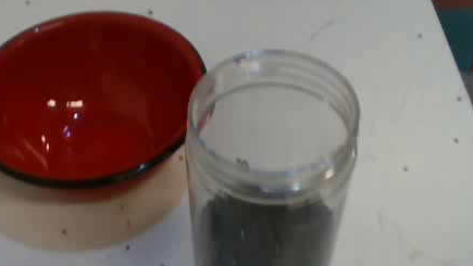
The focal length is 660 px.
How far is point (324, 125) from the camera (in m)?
0.247
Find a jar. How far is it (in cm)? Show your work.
Location: (273, 217)
Opposite edges: (190, 210), (340, 219)
Size in the image = sqrt((340 - 190)**2 + (219 - 210)**2) = 150 px
Actual size ~ 5.8 cm
Depth = focal length * actual size / size in the image = 660 * 5.8 / 150 = 25.5 cm
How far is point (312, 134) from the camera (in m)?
0.250
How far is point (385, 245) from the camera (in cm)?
40.4
